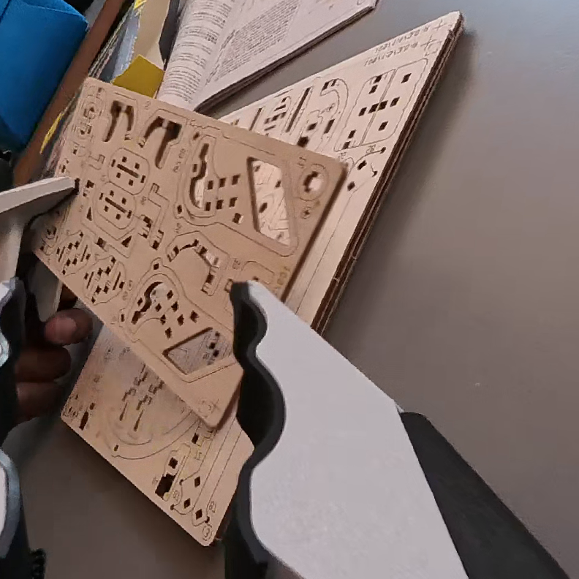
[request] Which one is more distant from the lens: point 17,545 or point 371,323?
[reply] point 371,323
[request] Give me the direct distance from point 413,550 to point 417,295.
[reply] 106 mm
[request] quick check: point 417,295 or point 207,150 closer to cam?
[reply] point 417,295
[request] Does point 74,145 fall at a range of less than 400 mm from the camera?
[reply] yes
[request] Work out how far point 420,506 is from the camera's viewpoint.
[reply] 84 mm
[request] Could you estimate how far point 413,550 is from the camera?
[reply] 77 mm
